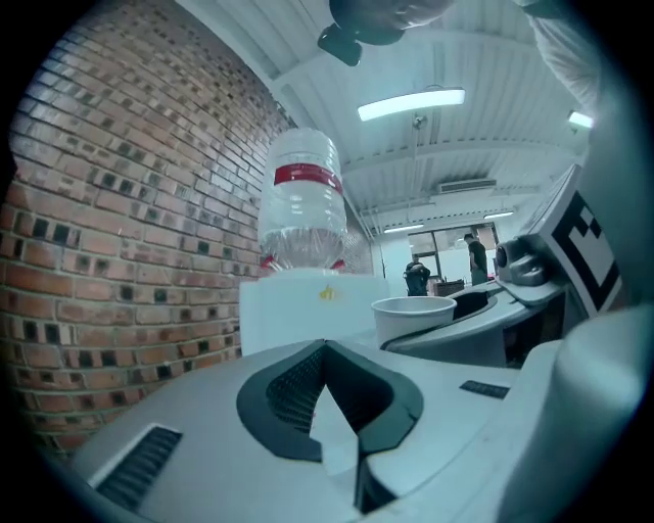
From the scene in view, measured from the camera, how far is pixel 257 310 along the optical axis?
203 mm

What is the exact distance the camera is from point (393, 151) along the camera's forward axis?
2.129m

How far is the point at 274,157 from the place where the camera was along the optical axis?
36.6cm

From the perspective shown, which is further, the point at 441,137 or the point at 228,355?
the point at 441,137

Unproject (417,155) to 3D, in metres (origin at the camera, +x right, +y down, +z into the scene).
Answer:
(1.433, -1.631, 1.990)

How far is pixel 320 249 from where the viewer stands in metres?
0.331

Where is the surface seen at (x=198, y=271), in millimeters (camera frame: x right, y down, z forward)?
(-463, 49, 460)

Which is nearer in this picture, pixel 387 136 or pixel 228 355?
pixel 228 355

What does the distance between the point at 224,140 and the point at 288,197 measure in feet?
2.162

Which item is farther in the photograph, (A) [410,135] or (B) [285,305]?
(A) [410,135]

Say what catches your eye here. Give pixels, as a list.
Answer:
- cup (413, 320)

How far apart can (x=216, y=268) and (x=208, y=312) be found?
0.169 metres

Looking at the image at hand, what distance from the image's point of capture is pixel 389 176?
2709mm

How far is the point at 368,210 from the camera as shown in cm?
369.1

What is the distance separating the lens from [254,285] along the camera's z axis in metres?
0.207

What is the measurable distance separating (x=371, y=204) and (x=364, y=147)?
1.741 metres

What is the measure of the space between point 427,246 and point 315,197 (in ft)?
17.207

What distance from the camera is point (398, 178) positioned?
2754mm
